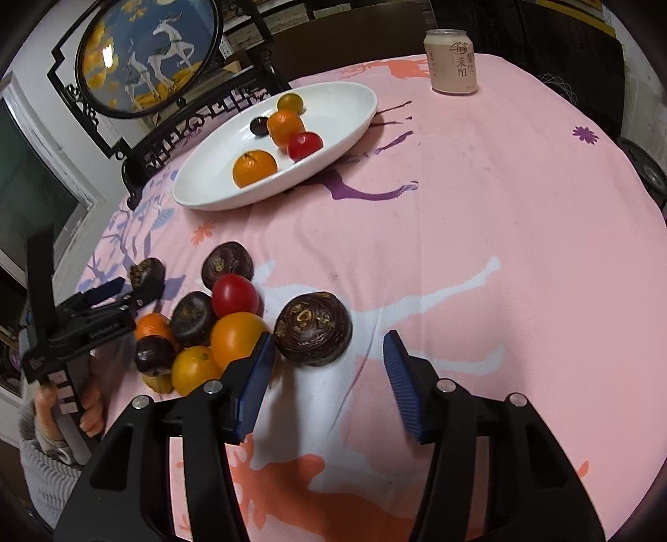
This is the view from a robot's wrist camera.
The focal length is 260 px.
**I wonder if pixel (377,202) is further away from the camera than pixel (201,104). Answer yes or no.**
No

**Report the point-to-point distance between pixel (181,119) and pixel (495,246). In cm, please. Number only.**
53.0

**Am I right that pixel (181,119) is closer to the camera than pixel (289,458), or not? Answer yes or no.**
No

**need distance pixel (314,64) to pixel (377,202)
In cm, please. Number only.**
106.0

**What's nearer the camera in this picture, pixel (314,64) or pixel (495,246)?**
pixel (495,246)

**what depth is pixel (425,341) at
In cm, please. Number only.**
11.9

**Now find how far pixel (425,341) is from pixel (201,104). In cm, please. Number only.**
51.1

